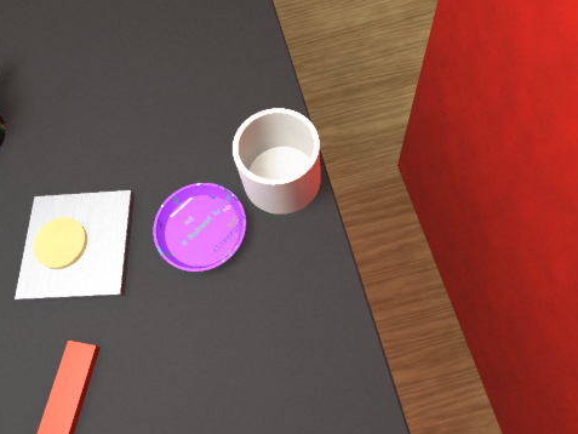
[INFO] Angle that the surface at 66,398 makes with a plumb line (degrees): 90 degrees
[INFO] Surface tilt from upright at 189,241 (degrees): 90 degrees
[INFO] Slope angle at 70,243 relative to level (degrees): 0 degrees
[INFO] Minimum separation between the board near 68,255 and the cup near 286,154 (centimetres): 10 cm
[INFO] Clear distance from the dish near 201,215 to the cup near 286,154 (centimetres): 1 cm
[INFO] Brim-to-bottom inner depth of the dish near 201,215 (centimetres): 1 cm
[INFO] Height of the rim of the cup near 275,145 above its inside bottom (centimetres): 6 cm
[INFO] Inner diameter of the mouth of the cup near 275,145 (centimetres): 6 cm
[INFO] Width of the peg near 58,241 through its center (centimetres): 4 cm
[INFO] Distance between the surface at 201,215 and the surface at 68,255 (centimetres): 11 cm
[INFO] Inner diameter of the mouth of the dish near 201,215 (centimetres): 7 cm
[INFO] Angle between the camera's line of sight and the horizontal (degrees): 68 degrees
